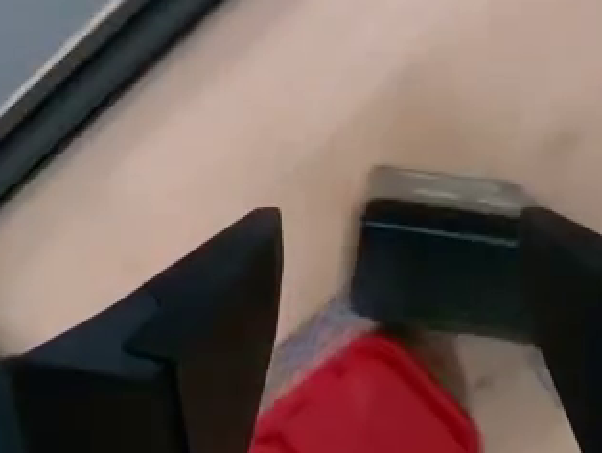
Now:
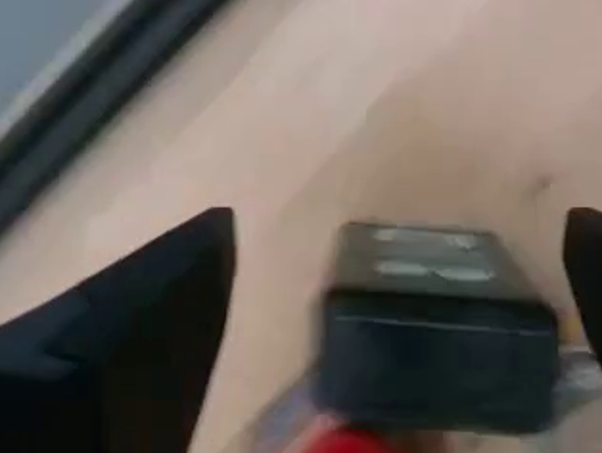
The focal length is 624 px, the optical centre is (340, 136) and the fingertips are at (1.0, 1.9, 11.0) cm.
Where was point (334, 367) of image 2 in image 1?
[369, 278]
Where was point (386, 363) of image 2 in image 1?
[415, 273]
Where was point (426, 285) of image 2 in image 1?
[459, 204]
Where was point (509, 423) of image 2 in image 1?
[515, 331]
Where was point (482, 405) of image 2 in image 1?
[494, 315]
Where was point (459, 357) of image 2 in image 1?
[477, 275]
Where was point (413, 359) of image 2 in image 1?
[439, 270]
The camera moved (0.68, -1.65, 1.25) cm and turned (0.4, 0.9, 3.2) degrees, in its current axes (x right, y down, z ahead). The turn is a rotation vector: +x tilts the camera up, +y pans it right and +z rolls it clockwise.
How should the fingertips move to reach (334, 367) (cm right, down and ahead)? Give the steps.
In image 1: (369, 278)
Lens distortion: small
Without the rotation = (369, 278) rotated by (-0.4, -0.9, -3.2) degrees = (367, 281)
Disparity in y = 281 - 367 = -86 px
Pixels from centre = 281 - 136 = 145 px
Depth = (focal length * move down - pixels from centre * move ahead) / disparity = (624 * (-1.65) - 145 * 1.25) / (-86) = (-1029.6 - 181.25) / (-86) = -1210.85 / (-86) = 14.1 cm
Right of the camera = (x - centre x) * depth / focal length = (334 - 340) * 14.1 / 624 = -0.1 cm
Down from the camera = (y - centre y) * depth / focal length = (367 - 136) * 14.1 / 624 = 5.2 cm
Offset = (right, down, depth) - fingertips = (-0.1, 5.2, 14.1) - (1.0, 1.9, 11.0) = (-1.1, 3.3, 3.1) cm
Between the fingers? no
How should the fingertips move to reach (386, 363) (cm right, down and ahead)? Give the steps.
In image 1: (415, 273)
Lens distortion: small
Without the rotation = (415, 273) rotated by (-0.4, -0.9, -3.2) degrees = (413, 273)
Disparity in y = 273 - 363 = -90 px
Pixels from centre = 273 - 136 = 137 px
Depth = (focal length * move down - pixels from centre * move ahead) / disparity = (624 * (-1.65) - 137 * 1.25) / (-90) = (-1029.6 - 171.25) / (-90) = -1200.85 / (-90) = 13.3 cm
Right of the camera = (x - centre x) * depth / focal length = (386 - 340) * 13.3 / 624 = 1.0 cm
Down from the camera = (y - centre y) * depth / focal length = (363 - 136) * 13.3 / 624 = 4.8 cm
Offset = (right, down, depth) - fingertips = (1.0, 4.8, 13.3) - (1.0, 1.9, 11.0) = (0.0, 2.9, 2.3) cm
Between the fingers? no
